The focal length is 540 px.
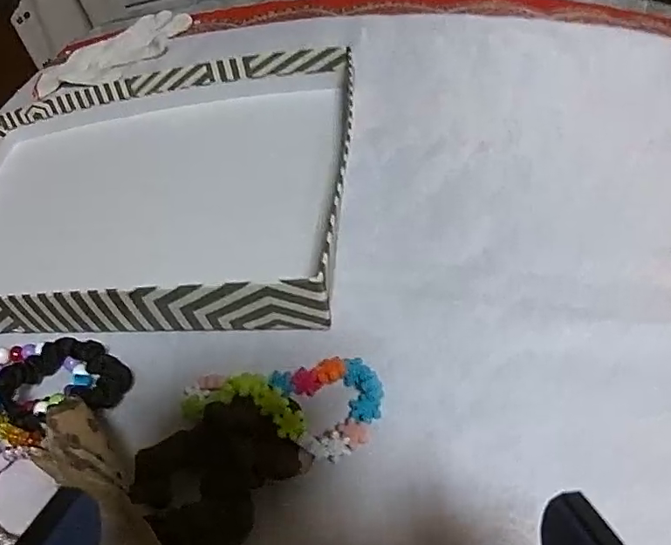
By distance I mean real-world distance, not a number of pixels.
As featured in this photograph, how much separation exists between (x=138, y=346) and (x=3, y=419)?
3.26 inches

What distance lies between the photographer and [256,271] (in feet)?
0.92

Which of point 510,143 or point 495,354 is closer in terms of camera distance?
point 495,354

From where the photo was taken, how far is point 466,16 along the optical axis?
18.97 inches

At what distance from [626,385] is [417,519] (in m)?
0.11

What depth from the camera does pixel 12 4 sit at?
0.87 meters

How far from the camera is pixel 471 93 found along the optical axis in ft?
1.24

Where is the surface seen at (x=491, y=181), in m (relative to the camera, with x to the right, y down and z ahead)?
(0.093, -0.056, 0.309)

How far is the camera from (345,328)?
25.1 centimetres

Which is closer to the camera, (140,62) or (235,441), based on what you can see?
(235,441)

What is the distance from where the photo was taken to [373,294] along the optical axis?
0.26 meters

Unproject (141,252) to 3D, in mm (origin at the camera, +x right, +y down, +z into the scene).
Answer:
(-114, -14, 303)

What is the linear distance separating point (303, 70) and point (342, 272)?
19.1cm

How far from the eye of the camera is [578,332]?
23.4 centimetres

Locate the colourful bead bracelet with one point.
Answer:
(324, 399)

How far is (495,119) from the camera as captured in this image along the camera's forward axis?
0.35 metres

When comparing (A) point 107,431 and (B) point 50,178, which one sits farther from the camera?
(B) point 50,178

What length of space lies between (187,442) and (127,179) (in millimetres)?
222

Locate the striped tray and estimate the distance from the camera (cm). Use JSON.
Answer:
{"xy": [114, 308], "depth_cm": 24.6}
